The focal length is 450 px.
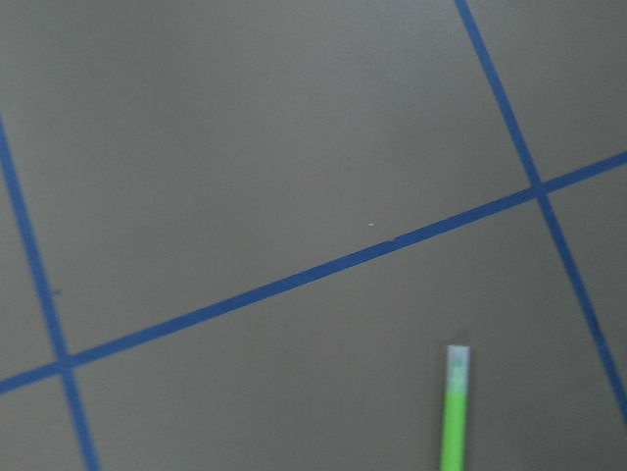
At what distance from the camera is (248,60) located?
0.387 m

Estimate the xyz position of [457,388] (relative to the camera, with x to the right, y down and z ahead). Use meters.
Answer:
(0.112, 0.118, 0.356)

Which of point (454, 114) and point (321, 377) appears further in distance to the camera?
point (454, 114)

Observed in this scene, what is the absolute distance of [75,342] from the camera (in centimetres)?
35.3

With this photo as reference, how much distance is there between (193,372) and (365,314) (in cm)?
14.3

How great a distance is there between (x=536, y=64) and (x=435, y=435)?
0.328m

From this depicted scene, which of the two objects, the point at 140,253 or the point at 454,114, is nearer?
the point at 140,253

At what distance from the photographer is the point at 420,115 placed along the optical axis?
0.390 metres

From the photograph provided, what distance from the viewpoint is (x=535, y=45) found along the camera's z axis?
0.403 meters

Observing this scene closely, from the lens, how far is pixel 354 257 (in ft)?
1.221

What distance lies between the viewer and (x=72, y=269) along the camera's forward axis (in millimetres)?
359

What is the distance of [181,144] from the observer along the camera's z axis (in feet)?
1.232

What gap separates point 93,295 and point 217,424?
13.9 cm

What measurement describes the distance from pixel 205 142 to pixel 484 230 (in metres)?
0.244

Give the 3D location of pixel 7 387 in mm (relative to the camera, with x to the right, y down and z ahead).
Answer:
(-235, 115, 346)

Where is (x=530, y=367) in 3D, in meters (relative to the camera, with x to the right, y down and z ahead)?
(0.176, 0.106, 0.369)

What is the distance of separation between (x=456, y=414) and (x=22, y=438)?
332 mm

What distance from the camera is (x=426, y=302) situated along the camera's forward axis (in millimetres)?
371

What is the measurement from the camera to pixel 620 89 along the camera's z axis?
1.321ft

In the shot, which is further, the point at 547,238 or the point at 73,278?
the point at 547,238

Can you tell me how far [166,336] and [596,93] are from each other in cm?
42.2
